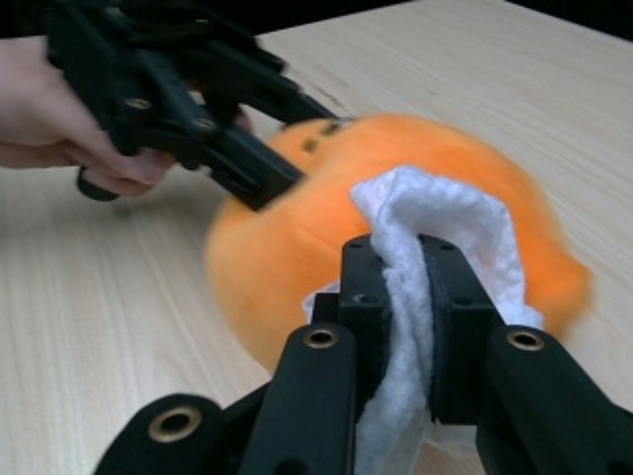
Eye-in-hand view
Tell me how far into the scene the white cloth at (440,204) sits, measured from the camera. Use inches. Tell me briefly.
The white cloth at (440,204) has a depth from the camera of 3.9 inches.
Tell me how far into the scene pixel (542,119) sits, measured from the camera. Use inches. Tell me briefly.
Pixel (542,119) has a depth from the camera of 13.0 inches.
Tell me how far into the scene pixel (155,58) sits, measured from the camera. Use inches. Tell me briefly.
Pixel (155,58) has a depth from the camera of 6.8 inches.
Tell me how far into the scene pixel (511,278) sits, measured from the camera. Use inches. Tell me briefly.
Pixel (511,278) has a depth from the camera of 4.0 inches.
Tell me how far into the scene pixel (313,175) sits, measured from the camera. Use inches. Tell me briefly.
Pixel (313,175) has a depth from the camera of 5.3 inches.
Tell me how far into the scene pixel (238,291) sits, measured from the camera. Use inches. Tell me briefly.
Pixel (238,291) has a depth from the camera of 4.9 inches.
